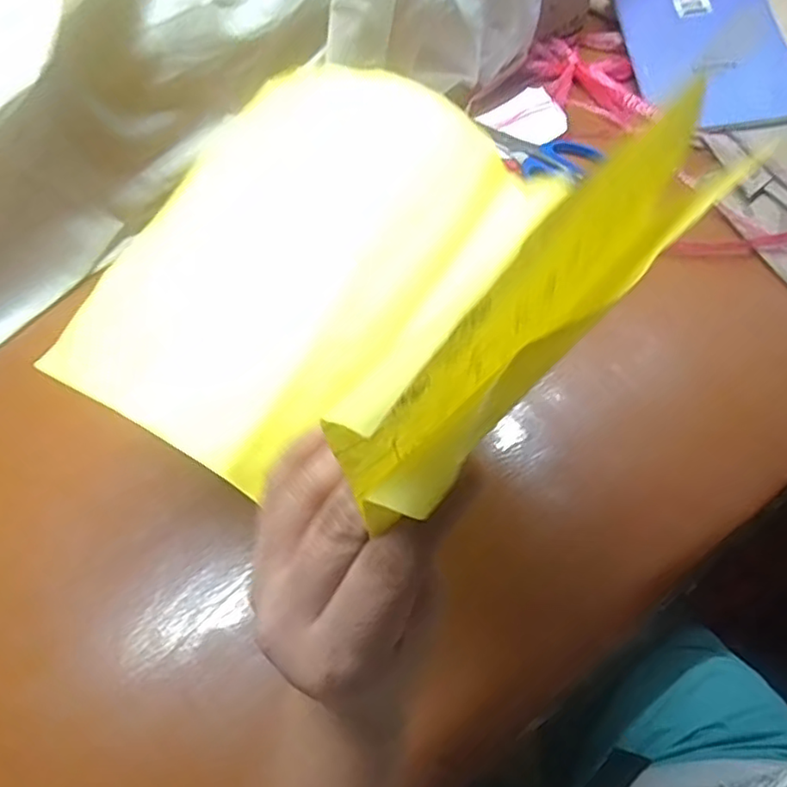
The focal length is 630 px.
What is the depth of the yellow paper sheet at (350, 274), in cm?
26.1
